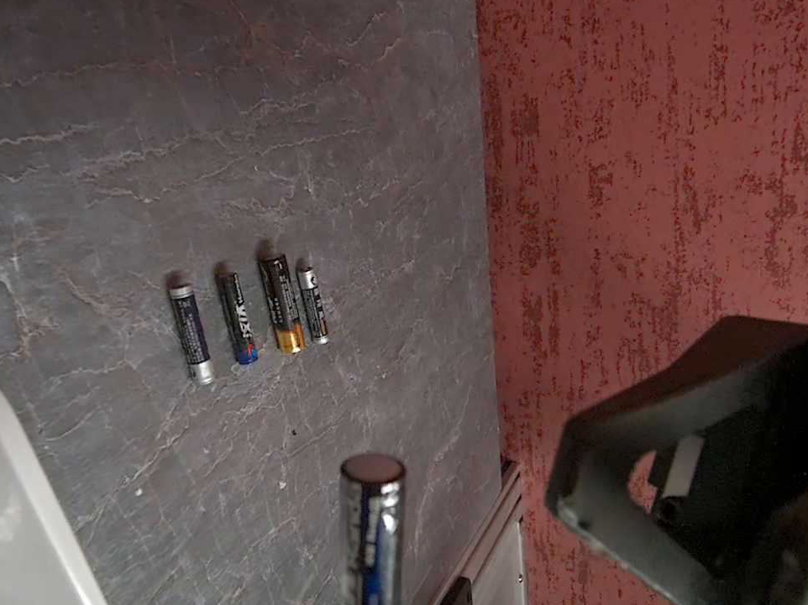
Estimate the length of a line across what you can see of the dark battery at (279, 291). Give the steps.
Real size ≈ 4.9 cm
Edges: (272, 258), (292, 353)
Apparent size = √((292 - 272)² + (353 - 258)²) = 97 px
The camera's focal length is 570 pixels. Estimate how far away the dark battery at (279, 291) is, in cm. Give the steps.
Distance = focal length × real size / apparent size = 570 × 4.9 / 97 = 28.8 cm
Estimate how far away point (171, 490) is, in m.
0.25
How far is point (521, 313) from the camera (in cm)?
68.4
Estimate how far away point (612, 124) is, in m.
0.59
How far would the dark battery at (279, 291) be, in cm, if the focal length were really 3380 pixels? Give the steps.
Distance = focal length × real size / apparent size = 3380 × 4.9 / 97 = 170.7 cm
